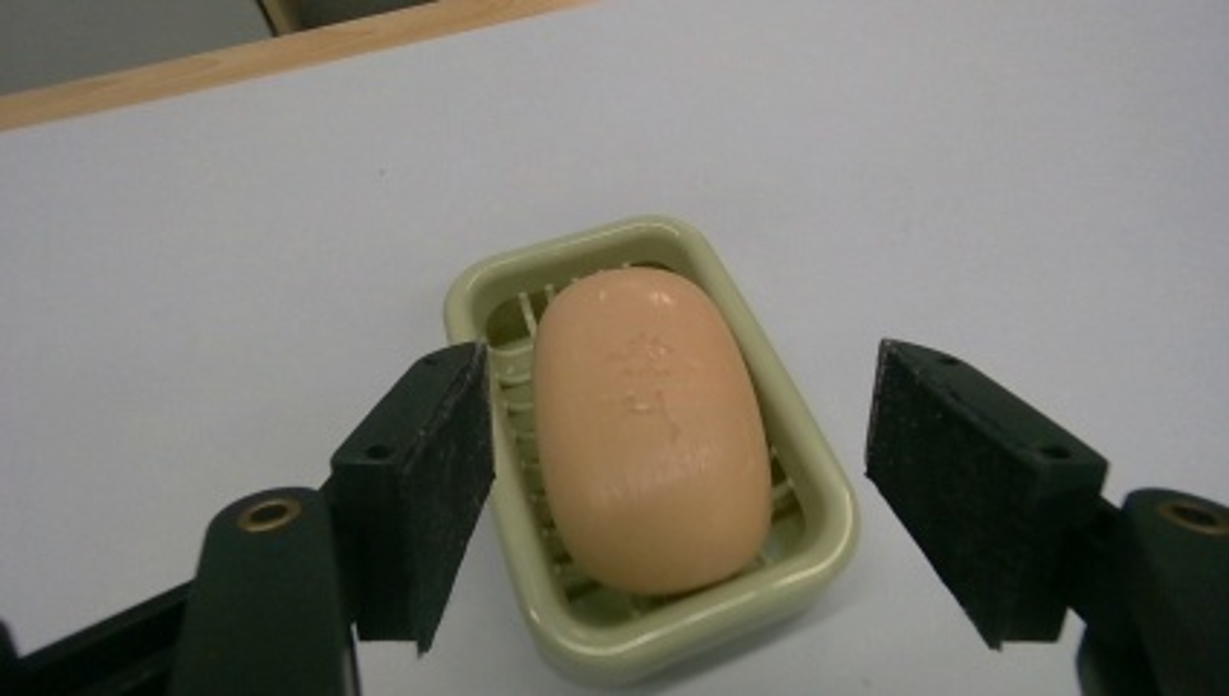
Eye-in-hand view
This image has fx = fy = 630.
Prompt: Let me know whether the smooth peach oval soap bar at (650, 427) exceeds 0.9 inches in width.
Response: yes

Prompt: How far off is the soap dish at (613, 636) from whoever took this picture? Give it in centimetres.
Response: 13.7 centimetres

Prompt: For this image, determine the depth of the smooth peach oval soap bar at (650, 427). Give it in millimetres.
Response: 149 millimetres

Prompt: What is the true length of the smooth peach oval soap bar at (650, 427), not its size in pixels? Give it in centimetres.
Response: 8.3 centimetres

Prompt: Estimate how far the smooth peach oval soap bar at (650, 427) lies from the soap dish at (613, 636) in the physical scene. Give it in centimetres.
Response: 4.7 centimetres

